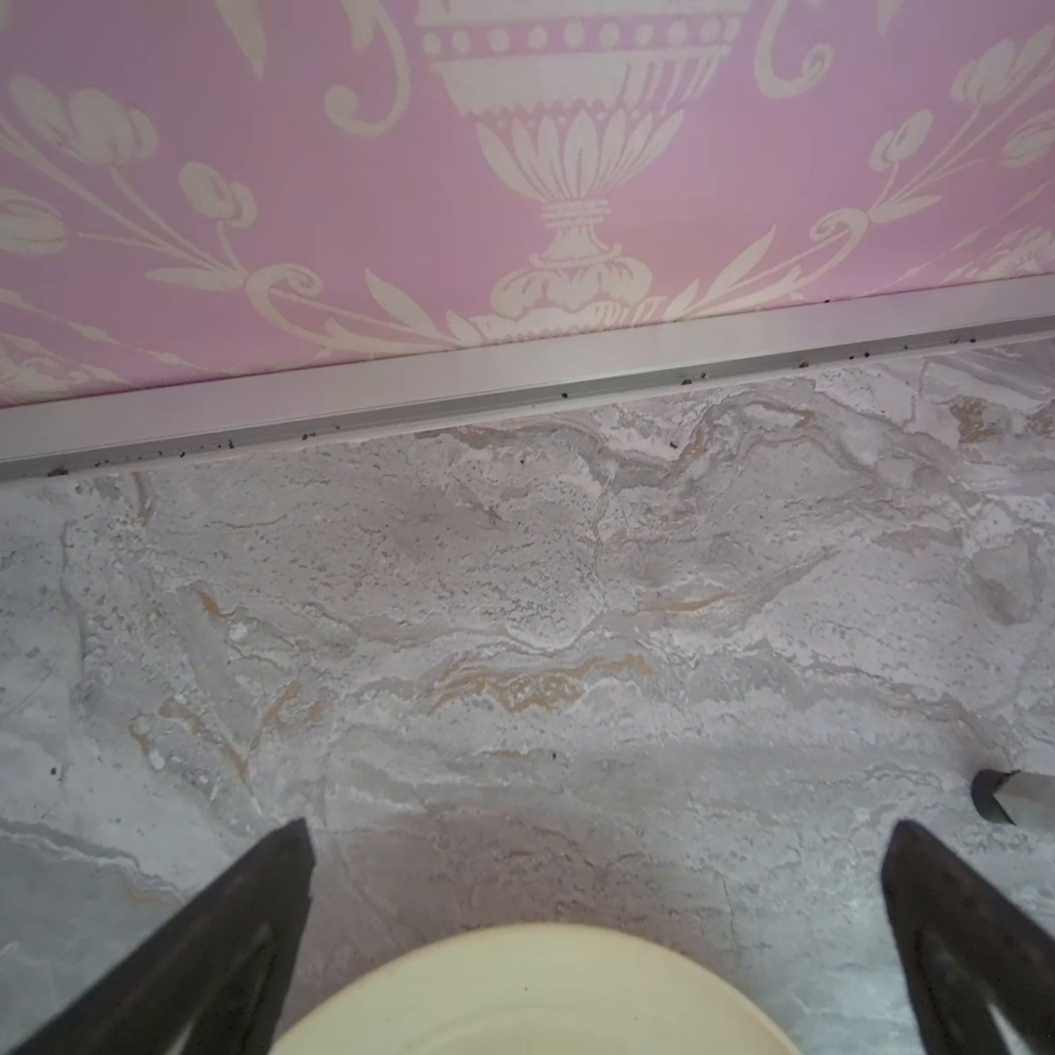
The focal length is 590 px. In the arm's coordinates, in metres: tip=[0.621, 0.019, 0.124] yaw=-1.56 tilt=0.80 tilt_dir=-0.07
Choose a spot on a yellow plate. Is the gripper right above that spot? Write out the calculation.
Yellow plate: pixel (542, 986)
Where the gripper would land: (563, 796)
Error right in the image ≈ -0.007 m
Error up in the image ≈ -0.048 m
Image right, in the arm's axes = (cos(yaw), sin(yaw)) = (cos(-1.56), sin(-1.56)) = (0.011, -1.000)
Image up, in the arm's axes = (-sin(yaw), cos(yaw)) = (1.000, 0.011)
Move = error right * image right + error up * image up = -0.007 * (0.011, -1.000) + (-0.048) * (1.000, 0.011) = (-0.048, 0.006) m
Goal = tip + move = (0.621, 0.019) + (-0.048, 0.006) = (0.573, 0.025) m
Distance to move = sqrt((-0.048)^2 + 0.006^2) = 0.048 m
Lined up (within 0.02 m)? 0.048 >= 0.02, so no
